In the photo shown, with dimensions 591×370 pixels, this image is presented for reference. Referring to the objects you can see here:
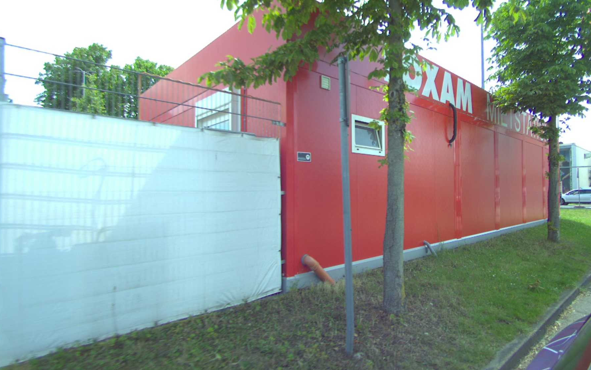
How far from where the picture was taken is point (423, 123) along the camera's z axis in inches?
245

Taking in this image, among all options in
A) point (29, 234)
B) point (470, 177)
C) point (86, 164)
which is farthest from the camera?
point (470, 177)

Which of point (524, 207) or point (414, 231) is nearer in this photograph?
point (414, 231)

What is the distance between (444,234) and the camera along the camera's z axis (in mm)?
6680

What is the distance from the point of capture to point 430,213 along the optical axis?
6.29 meters

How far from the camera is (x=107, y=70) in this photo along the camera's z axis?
8.89ft

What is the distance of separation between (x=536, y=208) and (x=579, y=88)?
4819 millimetres

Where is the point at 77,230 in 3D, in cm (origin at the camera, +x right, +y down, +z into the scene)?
(-169, 34, 251)

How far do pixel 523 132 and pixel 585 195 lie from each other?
31505 mm

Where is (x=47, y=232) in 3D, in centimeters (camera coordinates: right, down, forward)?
(-183, 34, 240)

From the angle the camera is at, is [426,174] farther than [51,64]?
Yes

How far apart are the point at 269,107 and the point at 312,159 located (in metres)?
0.85

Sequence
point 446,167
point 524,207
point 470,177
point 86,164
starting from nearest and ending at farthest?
point 86,164 → point 446,167 → point 470,177 → point 524,207

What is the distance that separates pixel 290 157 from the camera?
13.1ft

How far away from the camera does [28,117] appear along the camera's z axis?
236 cm

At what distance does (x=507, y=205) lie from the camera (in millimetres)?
9175

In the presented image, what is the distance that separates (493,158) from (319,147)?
20.6 ft

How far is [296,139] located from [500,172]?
726cm

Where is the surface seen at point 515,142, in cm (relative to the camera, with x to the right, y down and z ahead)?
(637, -119, 967)

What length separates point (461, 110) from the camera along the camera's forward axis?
285 inches

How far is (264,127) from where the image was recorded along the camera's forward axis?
4.31m

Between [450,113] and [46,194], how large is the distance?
7050 millimetres

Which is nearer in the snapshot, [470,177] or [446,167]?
[446,167]
